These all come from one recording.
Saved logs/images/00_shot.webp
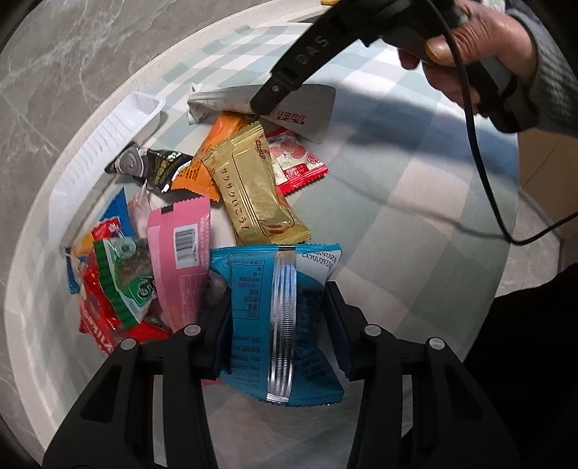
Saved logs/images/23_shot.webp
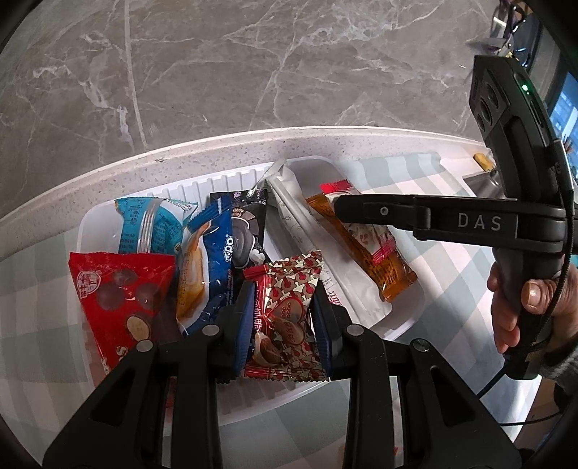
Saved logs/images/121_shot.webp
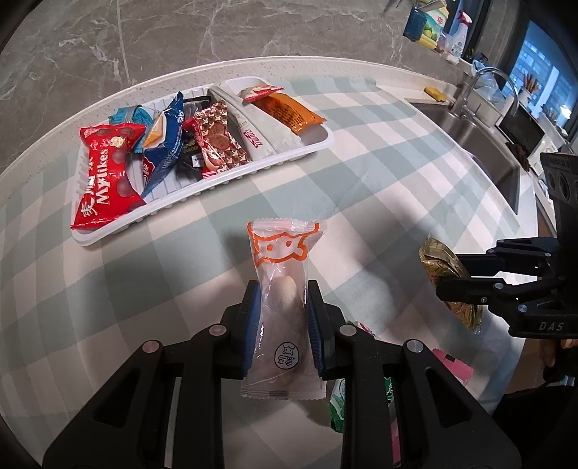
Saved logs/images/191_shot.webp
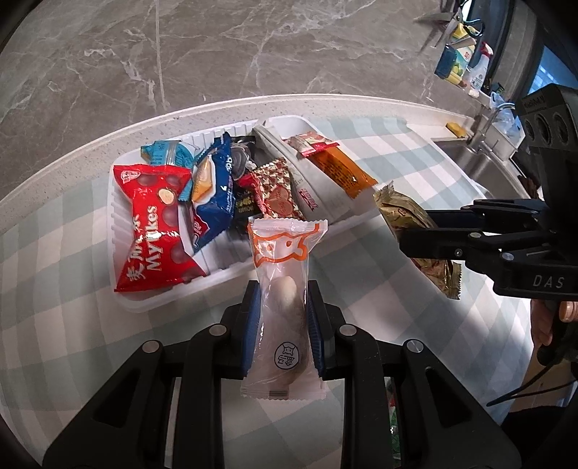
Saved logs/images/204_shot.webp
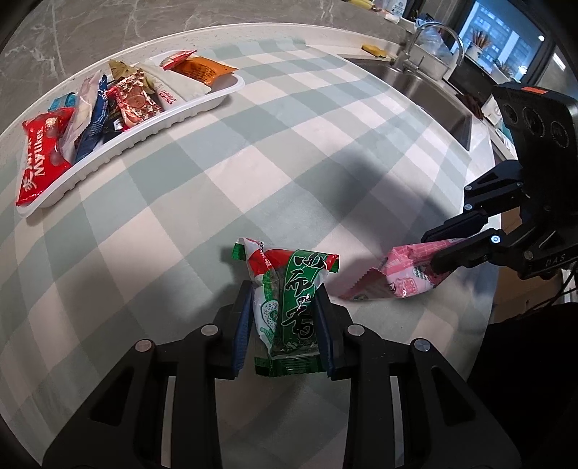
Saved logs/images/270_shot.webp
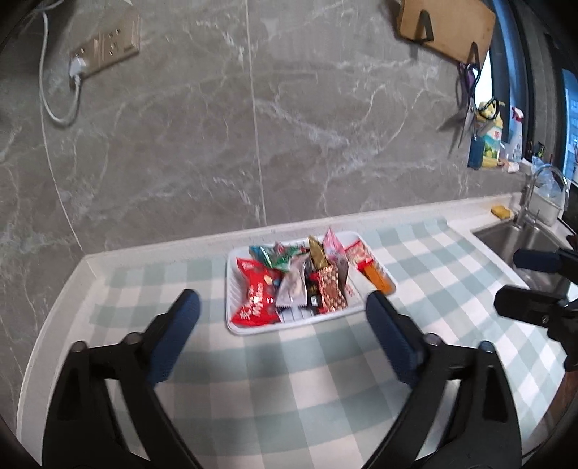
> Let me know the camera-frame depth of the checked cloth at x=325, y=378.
It's 28.1 centimetres away.
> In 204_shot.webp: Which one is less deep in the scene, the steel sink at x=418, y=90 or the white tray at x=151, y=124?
Should be the white tray.
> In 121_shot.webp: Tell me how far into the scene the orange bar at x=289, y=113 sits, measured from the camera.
Its depth is about 25.7 centimetres.
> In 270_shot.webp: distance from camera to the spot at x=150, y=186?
Looks like 42.5 centimetres.
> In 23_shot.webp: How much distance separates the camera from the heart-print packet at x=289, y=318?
Close to 11.1 centimetres.
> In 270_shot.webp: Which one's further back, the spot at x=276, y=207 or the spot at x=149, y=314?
Looks like the spot at x=276, y=207.
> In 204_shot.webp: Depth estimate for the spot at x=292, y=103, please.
28.6 centimetres, roughly.
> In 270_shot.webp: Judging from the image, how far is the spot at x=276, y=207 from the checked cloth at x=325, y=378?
Just about 36.7 centimetres.
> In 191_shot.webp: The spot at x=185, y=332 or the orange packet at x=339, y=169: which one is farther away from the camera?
The orange packet at x=339, y=169 is further.
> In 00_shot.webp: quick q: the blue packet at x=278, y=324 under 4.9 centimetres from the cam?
Nope.
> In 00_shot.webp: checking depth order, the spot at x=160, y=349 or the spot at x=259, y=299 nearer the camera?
It looks like the spot at x=160, y=349 is nearer.
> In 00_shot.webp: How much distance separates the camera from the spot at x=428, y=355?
5.7 centimetres, roughly.
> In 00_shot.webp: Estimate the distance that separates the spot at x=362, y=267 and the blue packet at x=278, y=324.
It's about 7.5 centimetres.
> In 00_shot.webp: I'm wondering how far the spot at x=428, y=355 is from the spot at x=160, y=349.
~9.6 centimetres
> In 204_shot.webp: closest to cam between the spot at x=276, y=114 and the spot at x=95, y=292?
the spot at x=95, y=292
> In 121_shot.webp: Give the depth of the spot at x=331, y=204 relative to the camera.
Estimated at 24.2 centimetres.
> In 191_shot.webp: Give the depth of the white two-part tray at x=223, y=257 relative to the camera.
It's 22.6 centimetres away.
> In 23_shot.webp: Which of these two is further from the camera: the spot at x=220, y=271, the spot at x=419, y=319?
That's the spot at x=419, y=319.
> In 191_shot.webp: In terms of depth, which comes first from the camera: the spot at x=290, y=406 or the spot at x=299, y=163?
I'd say the spot at x=290, y=406.
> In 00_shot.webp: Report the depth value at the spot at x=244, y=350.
About 8.2 centimetres from the camera.
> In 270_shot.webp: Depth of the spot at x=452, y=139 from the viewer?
Estimated at 48.9 centimetres.
